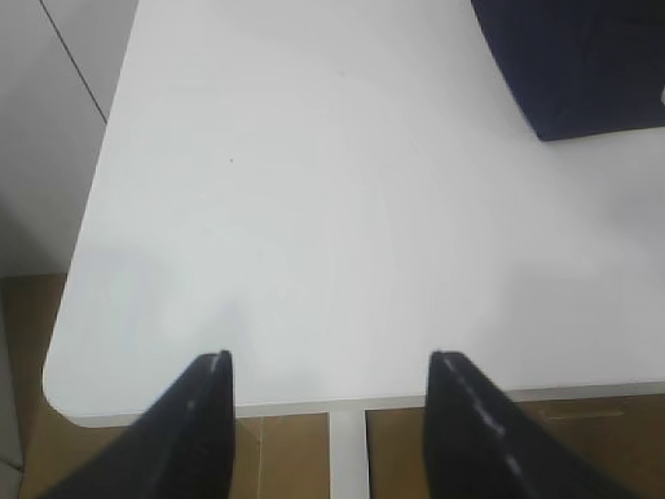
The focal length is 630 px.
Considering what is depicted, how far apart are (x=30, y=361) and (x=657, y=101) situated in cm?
118.5

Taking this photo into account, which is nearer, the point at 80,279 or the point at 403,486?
the point at 80,279

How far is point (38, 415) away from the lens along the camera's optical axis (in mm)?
1158

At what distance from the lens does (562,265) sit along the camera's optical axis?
341 mm

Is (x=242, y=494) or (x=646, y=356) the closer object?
(x=646, y=356)

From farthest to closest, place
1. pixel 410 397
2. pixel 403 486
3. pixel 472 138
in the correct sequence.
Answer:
pixel 403 486 → pixel 472 138 → pixel 410 397

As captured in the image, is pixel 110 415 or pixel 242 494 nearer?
pixel 110 415

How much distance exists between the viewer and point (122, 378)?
0.326 metres

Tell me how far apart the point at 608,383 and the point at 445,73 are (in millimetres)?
233

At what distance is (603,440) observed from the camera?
41.83 inches

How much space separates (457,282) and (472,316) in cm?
2.1

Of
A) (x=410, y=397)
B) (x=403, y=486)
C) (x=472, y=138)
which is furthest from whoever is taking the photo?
(x=403, y=486)

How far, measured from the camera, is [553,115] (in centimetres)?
37.3

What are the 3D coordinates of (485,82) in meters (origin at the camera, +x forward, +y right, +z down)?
(0.428, 0.103, -0.113)

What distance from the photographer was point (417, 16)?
1.562ft

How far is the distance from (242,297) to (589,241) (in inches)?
7.48

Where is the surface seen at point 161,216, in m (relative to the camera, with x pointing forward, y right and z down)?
(0.386, -0.105, -0.020)

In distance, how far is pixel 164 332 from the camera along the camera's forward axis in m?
0.339

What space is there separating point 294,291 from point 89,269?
0.122m

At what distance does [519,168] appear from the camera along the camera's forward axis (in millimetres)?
382

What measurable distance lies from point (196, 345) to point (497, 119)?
233mm

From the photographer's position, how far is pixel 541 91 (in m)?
0.377

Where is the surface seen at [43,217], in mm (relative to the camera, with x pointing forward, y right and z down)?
(1058, -484, -53)
